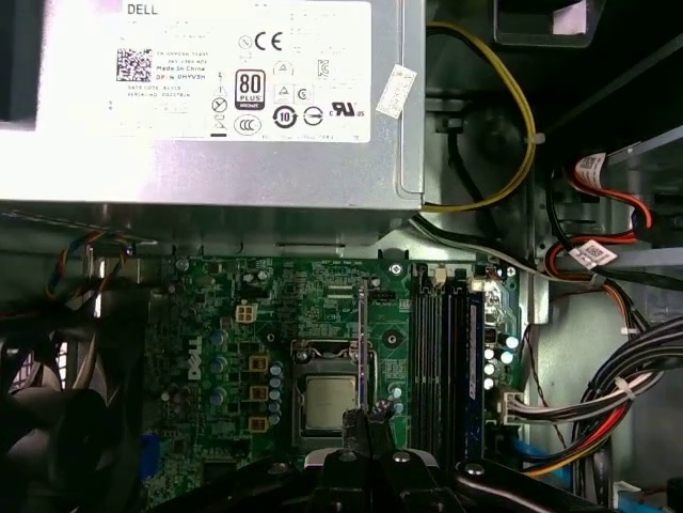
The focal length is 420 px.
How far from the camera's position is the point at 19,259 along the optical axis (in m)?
0.17

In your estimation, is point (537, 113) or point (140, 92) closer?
point (140, 92)

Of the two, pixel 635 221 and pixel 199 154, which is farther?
pixel 635 221

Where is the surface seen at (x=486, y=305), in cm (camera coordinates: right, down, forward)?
(9.2, 2.7, 26.6)

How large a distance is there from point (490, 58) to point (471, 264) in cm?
12.1

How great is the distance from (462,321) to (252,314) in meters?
0.13

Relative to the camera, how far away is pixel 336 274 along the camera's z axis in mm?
265

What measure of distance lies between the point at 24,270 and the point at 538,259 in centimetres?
27.7

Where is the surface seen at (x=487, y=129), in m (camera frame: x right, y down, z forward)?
(0.098, -0.089, 0.282)

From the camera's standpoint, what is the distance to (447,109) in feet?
0.92

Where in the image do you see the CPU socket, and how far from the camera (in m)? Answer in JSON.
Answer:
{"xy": [326, 401], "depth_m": 0.256}

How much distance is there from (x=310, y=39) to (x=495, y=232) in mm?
193

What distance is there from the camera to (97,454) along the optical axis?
17.0 centimetres

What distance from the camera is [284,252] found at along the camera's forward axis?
0.27m

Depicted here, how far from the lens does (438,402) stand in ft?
0.85

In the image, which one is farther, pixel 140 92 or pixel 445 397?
pixel 445 397

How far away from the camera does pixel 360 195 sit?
12.4 cm

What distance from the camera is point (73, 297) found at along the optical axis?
0.652 ft

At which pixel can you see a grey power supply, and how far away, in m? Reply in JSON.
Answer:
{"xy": [204, 96], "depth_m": 0.123}
